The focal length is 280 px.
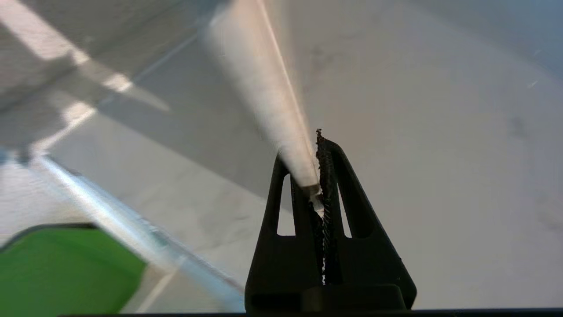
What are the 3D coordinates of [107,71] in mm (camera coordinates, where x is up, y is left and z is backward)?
(83, 166, -266)

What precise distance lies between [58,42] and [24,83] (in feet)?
0.144

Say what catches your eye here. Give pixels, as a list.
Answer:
- board (268, 101)

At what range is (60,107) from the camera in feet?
0.807

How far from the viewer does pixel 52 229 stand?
32.7 centimetres

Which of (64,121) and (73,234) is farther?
(73,234)

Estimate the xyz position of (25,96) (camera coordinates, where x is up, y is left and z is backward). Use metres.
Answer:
(0.052, 0.216, -0.235)

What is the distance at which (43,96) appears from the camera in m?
0.241

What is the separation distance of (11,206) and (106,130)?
138 millimetres

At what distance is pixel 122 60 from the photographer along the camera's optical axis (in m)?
0.272

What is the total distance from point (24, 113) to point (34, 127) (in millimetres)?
13

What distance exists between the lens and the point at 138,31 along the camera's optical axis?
28.0 centimetres

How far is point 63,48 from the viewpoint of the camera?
0.795 feet

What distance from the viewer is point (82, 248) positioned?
37.8cm

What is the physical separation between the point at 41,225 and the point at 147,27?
24.9 cm

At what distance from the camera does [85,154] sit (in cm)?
23.4

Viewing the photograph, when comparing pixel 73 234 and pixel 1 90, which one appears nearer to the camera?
pixel 1 90
